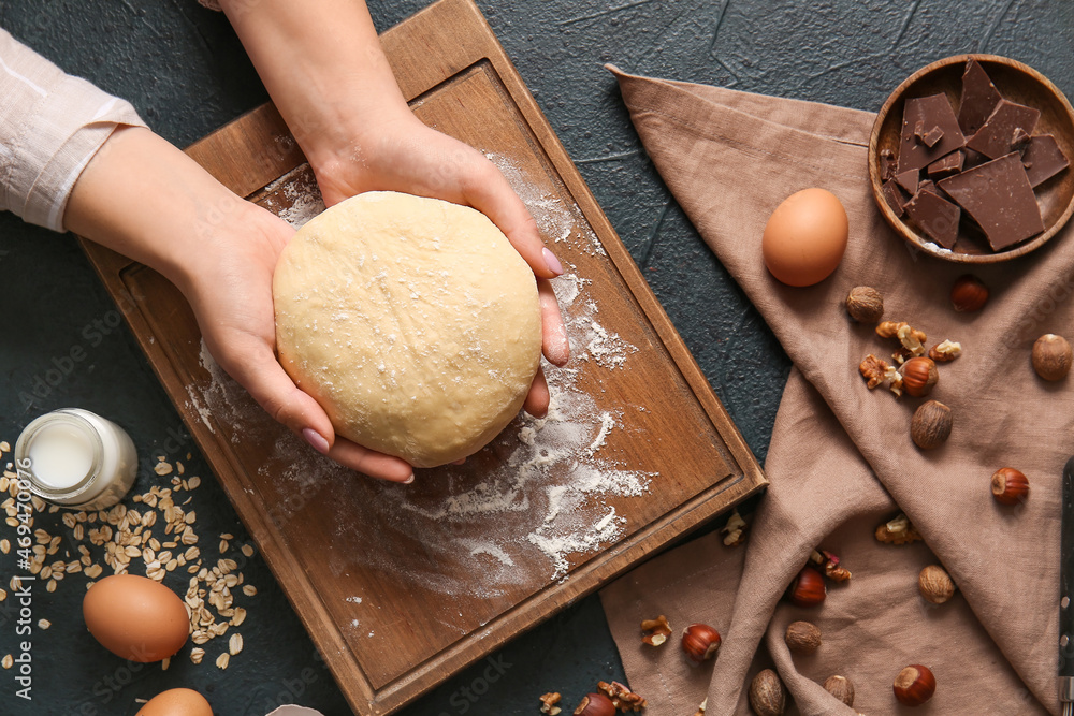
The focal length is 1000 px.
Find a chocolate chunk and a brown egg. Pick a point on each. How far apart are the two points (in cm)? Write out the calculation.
Chocolate chunk: pixel (998, 200), depth ~ 52.9 cm
Brown egg: pixel (135, 617), depth ~ 52.7 cm
Offset across the image ~ 50.7 cm
Depth offset = 52.9 - 52.7 = 0.2 cm
Straight-line distance = sqrt(offset across the image**2 + depth offset**2) = sqrt(50.7**2 + 0.2**2) = 50.7 cm
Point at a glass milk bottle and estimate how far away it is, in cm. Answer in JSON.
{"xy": [76, 459], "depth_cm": 54.3}
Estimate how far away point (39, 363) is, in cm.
56.8
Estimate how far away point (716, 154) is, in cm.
55.8
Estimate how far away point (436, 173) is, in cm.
50.1
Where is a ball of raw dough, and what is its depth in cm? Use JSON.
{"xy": [408, 324], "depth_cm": 46.9}
